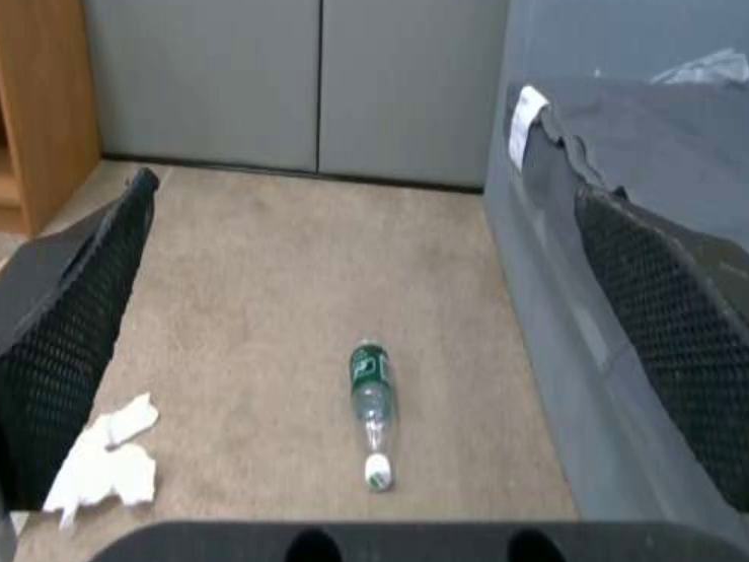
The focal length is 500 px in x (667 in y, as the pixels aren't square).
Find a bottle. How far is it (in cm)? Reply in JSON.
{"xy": [373, 411], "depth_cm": 63.9}
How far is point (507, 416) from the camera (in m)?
0.687
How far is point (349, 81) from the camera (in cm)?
113.2
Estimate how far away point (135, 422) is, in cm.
65.4
